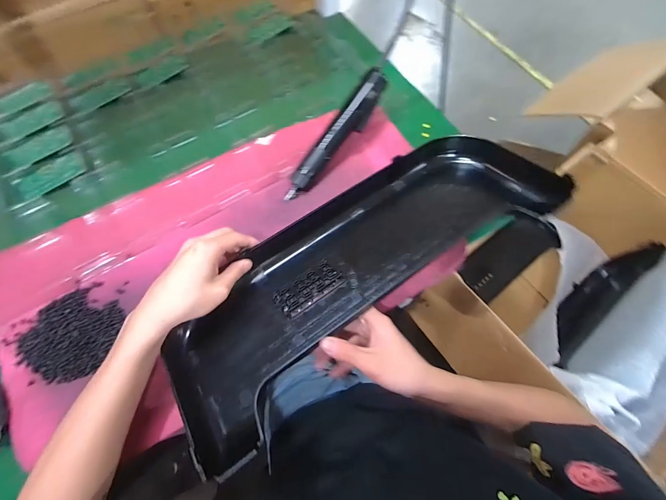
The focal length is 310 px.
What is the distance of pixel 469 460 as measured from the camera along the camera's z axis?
323 mm

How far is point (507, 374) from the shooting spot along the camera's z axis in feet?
2.217

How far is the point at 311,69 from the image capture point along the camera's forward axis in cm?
57.4

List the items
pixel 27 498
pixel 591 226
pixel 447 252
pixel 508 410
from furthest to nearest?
pixel 591 226
pixel 447 252
pixel 508 410
pixel 27 498

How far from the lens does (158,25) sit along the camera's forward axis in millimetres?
887

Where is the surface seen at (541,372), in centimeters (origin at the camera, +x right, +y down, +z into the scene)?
(40.6, 23.9, 60.0)

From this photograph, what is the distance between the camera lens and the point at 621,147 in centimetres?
85.5

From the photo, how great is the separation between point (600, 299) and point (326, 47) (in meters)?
0.974

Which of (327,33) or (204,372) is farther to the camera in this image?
(327,33)

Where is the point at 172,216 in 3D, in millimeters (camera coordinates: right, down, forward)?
(-237, -49, 454)

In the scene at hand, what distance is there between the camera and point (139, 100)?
21.78 inches

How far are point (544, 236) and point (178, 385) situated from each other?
98.6 centimetres

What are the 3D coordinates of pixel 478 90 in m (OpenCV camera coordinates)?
(0.767, -0.841, 1.627)

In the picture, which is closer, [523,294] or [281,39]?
[281,39]

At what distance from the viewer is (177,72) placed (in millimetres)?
582

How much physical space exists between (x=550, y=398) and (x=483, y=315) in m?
0.304

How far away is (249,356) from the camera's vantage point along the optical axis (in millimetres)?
373

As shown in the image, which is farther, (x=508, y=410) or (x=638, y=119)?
(x=638, y=119)

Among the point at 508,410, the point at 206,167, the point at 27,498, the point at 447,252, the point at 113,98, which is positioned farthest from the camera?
the point at 113,98

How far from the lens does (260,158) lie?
0.485 metres

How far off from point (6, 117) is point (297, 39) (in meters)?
0.538

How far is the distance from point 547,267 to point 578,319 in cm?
17.3

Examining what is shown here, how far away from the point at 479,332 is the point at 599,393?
22.6 cm
